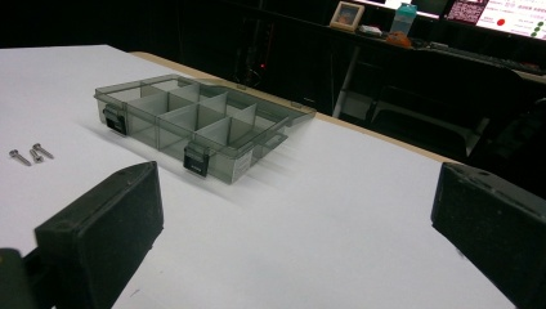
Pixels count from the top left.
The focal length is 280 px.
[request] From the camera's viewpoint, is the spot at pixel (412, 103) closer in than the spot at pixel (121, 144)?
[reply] No.
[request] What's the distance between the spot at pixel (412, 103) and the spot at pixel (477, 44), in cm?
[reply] Approx. 45.2cm.
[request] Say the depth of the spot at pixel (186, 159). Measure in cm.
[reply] Approx. 27.7cm.
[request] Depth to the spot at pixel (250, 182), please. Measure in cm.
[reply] Approx. 29.5cm.
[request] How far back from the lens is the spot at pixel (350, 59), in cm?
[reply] Approx. 170.7cm.
